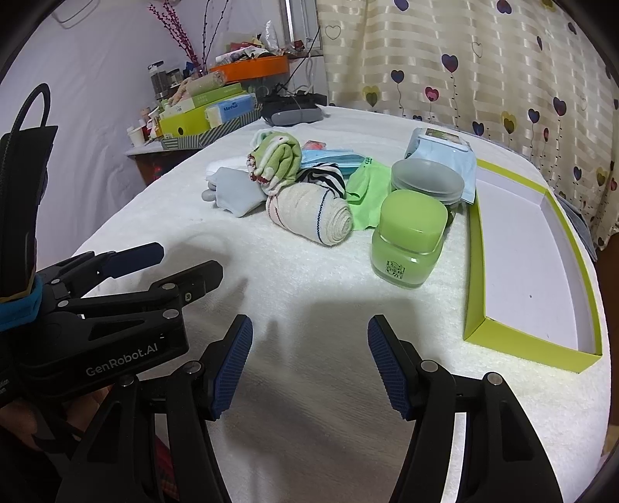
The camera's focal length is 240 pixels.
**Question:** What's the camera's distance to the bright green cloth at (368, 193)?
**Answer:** Depth: 23.4 centimetres.

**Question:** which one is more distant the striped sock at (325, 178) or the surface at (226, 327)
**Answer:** The striped sock at (325, 178), I'd say.

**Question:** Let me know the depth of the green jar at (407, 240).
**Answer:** It's 14.4 centimetres away.

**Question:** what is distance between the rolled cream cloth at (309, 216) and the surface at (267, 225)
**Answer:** Just about 6.6 centimetres.

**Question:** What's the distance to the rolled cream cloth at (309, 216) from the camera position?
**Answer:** Roughly 19.4 centimetres from the viewpoint.

